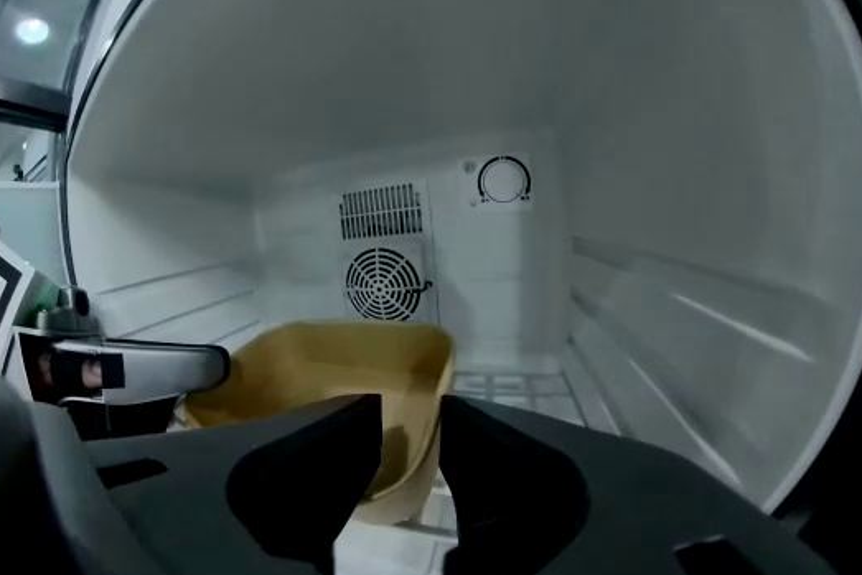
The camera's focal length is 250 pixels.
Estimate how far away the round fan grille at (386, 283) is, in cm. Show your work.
Real span ≈ 8.1 cm
Opposite edges: (346, 281), (422, 286)
Apparent span = √((422 − 346)² + (286 − 281)²) = 76 px
Depth = focal length × real span / apparent span = 250 × 8.1 / 76 = 26.6 cm
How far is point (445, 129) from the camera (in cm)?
18.7
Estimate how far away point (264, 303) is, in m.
0.31
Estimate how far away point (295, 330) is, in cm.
18.8
